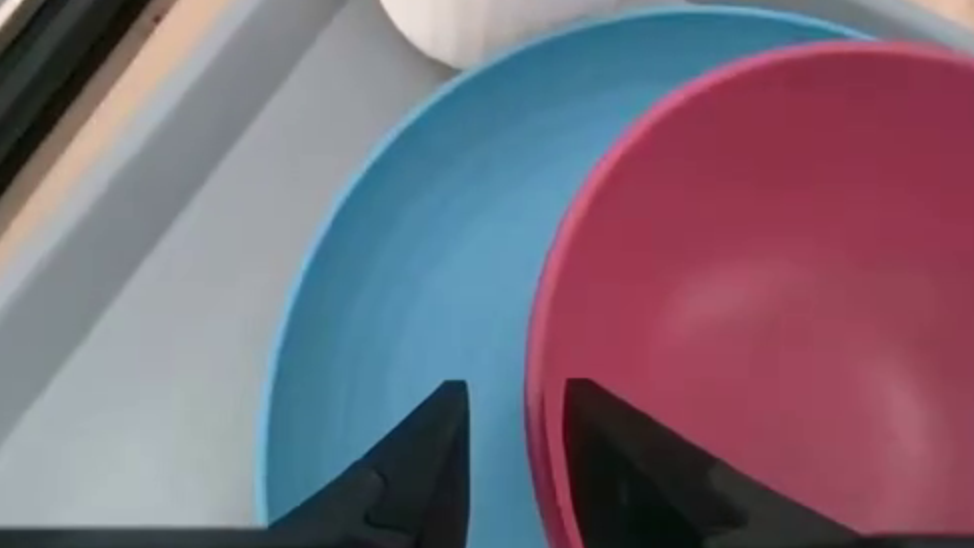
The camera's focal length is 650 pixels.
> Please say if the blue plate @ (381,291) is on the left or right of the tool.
left
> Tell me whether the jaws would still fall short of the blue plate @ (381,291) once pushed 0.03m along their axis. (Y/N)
Y
